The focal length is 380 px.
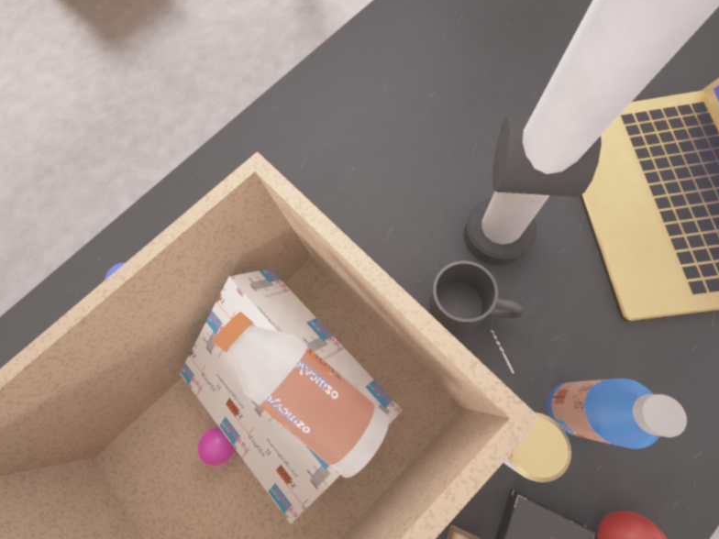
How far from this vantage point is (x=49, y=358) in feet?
1.01

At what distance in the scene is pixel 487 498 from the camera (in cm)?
42.2

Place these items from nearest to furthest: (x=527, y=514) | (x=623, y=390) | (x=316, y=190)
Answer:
(x=623, y=390), (x=527, y=514), (x=316, y=190)

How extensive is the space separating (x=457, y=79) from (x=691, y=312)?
0.45 m

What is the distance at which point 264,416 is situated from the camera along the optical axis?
38.7cm

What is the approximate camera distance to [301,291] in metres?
0.52

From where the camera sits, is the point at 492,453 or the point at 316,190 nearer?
the point at 492,453

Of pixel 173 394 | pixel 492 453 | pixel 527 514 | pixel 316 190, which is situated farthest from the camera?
pixel 316 190

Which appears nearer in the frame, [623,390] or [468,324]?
[623,390]

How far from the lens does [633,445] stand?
0.32 metres

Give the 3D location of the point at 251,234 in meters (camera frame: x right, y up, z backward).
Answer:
(-0.110, 0.036, -0.389)

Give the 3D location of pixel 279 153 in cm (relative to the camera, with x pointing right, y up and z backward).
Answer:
(-12.6, 18.2, -59.7)

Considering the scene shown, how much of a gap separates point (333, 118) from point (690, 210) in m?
0.51

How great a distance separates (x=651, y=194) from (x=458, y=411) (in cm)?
37.7

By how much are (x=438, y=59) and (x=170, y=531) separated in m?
0.76

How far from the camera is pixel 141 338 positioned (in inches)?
14.85

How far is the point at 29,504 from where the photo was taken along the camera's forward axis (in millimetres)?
369

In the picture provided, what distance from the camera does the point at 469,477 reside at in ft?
0.78

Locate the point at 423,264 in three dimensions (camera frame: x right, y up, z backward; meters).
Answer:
(0.086, 0.007, -0.514)

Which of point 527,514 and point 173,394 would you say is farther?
point 173,394

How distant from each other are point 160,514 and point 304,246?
36.4 centimetres

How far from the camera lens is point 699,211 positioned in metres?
0.48

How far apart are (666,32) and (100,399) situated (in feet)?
1.74
